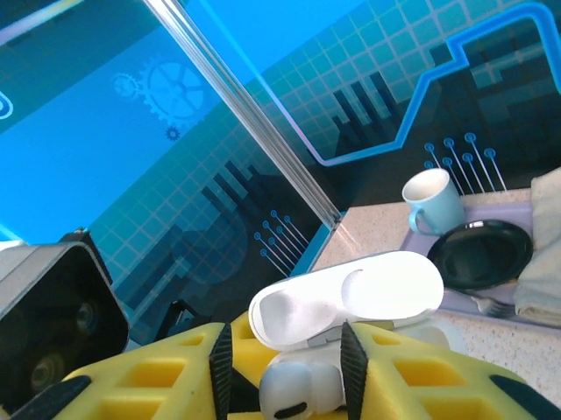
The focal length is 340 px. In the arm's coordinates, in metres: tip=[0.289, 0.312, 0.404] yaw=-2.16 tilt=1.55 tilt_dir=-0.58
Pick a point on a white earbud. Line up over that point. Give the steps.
White earbud: pixel (297, 390)
Going straight down, the gripper lands at: (323, 376)
Error right in the image ~ -0.009 m
Error up in the image ~ -0.001 m
Image right, in the arm's axes = (cos(yaw), sin(yaw)) = (cos(-2.16), sin(-2.16)) = (-0.556, -0.831)
Image up, in the arm's axes = (-sin(yaw), cos(yaw)) = (0.831, -0.556)
Move = error right * image right + error up * image up = -0.009 * (-0.556, -0.831) + (-0.001) * (0.831, -0.556) = (0.004, 0.008) m
Goal = tip + move = (0.289, 0.312) + (0.004, 0.008) = (0.293, 0.320) m
Distance to move = sqrt(0.004**2 + 0.008**2) = 0.009 m
Lined up already (within 0.02 m)? 0.009 < 0.02, so yes
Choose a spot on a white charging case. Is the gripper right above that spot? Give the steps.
White charging case: pixel (346, 302)
Going straight down, the gripper lands at: (323, 376)
Error right in the image ~ 0.016 m
Error up in the image ~ 0.014 m
Image right, in the arm's axes = (cos(yaw), sin(yaw)) = (cos(-2.16), sin(-2.16)) = (-0.556, -0.831)
Image up, in the arm's axes = (-sin(yaw), cos(yaw)) = (0.831, -0.556)
Move = error right * image right + error up * image up = 0.016 * (-0.556, -0.831) + 0.014 * (0.831, -0.556) = (0.003, -0.021) m
Goal = tip + move = (0.289, 0.312) + (0.003, -0.021) = (0.292, 0.291) m
Distance to move = sqrt(0.003**2 + (-0.021)**2) = 0.021 m
Lined up (within 0.02 m)? 0.021 >= 0.02, so no
